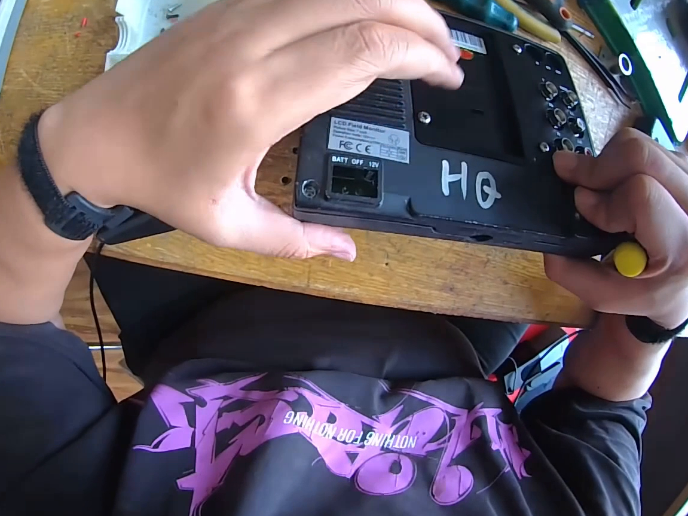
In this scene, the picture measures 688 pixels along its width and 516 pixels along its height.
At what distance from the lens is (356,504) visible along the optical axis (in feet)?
0.684

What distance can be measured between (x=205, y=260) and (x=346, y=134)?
0.500 feet

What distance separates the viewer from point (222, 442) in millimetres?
241

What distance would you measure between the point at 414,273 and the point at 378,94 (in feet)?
0.482

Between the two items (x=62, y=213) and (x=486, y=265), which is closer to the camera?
(x=62, y=213)

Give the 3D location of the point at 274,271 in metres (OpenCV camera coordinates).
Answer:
(-0.050, 0.010, 0.265)

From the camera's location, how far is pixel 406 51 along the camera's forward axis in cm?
11.5

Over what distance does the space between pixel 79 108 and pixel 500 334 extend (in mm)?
524

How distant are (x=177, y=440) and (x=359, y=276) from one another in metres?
0.187

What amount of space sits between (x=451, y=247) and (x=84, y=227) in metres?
0.245

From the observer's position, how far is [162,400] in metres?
0.257

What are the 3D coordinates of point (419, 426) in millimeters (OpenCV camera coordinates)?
(70, 146, 293)

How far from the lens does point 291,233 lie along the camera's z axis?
0.555 ft

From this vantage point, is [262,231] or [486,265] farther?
[486,265]

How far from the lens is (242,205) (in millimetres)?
157

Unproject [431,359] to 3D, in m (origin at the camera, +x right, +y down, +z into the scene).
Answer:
(0.095, 0.107, 0.376)

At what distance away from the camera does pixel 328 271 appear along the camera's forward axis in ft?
0.876

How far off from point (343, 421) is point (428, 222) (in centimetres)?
19.1

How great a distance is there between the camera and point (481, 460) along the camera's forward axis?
0.257 m

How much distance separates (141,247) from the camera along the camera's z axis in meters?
0.245
